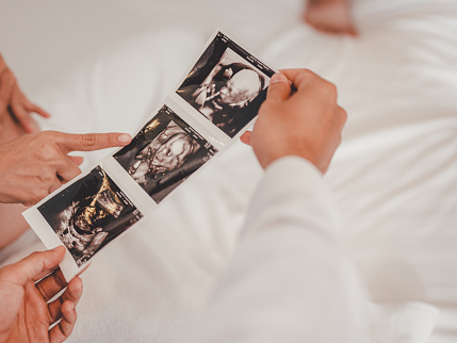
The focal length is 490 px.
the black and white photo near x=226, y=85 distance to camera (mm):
492
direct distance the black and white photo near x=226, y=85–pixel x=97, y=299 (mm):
252
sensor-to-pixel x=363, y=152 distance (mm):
582
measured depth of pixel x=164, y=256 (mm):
522
